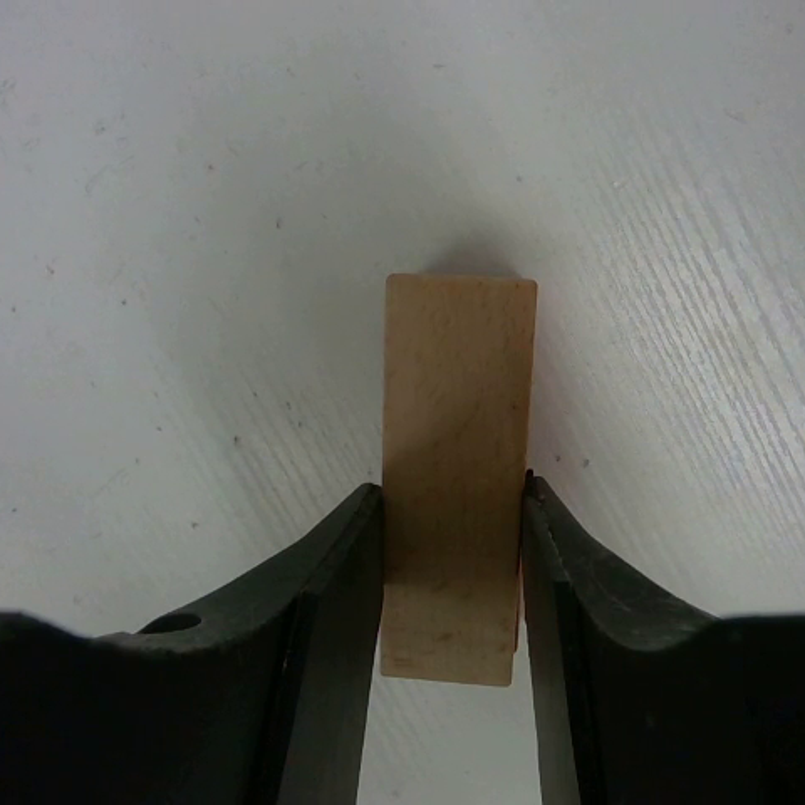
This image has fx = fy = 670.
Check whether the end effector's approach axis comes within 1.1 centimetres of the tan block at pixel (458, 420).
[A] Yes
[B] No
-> B
